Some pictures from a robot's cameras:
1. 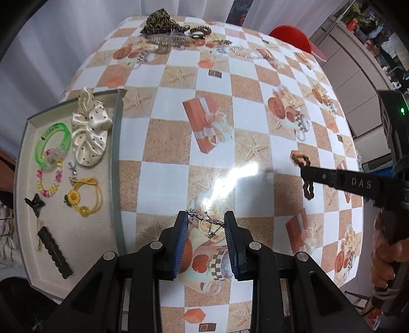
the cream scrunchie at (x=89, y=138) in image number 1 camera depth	14.8 cm
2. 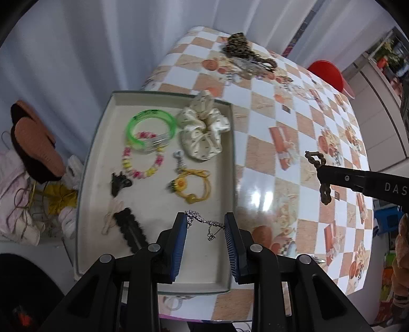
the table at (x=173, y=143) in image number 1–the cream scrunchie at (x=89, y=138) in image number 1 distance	11.4 cm
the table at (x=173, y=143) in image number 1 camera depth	21.0 cm
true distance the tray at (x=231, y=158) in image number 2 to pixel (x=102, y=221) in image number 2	21.2 cm
